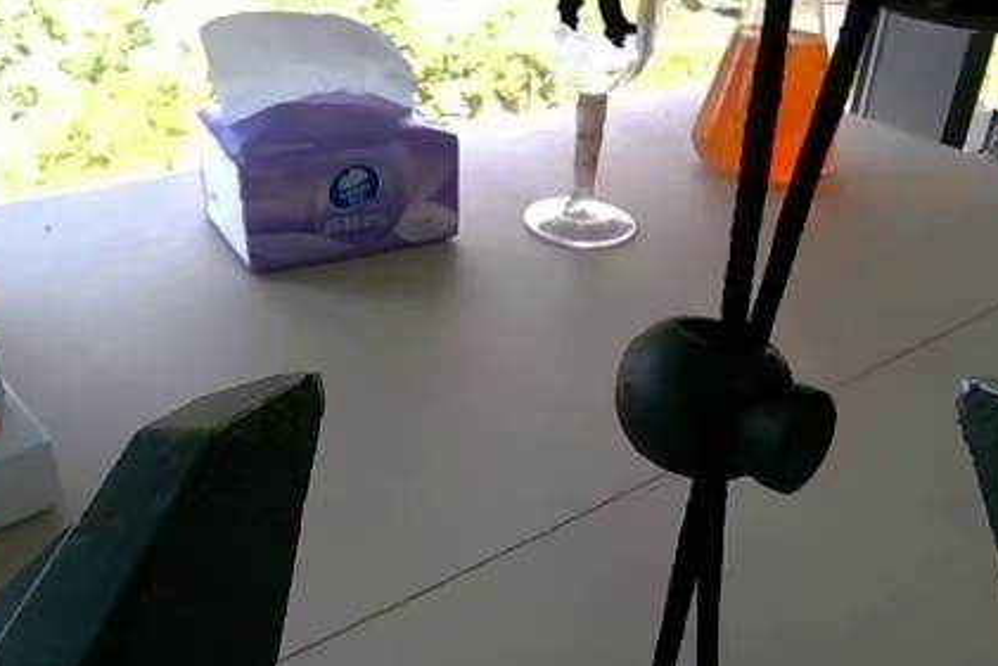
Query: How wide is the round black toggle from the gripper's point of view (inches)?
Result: 0.6 inches wide.
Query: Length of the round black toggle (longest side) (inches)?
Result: Maybe 1.0 inches.
